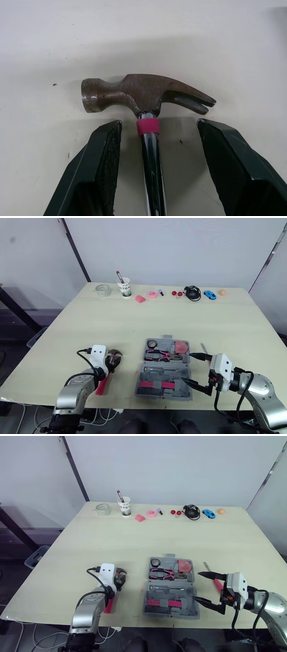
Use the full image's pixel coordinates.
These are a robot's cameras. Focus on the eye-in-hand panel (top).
camera depth of the hammer at (143,97) (metres) ... 0.098
the surface at (210,157) range from camera (metres) ... 0.091
farthest of the surface at (74,174) and the surface at (33,167) ... surface at (33,167)
the surface at (186,169) depth value (metres) ... 0.097
the surface at (163,86) depth estimate (metres) ... 0.100
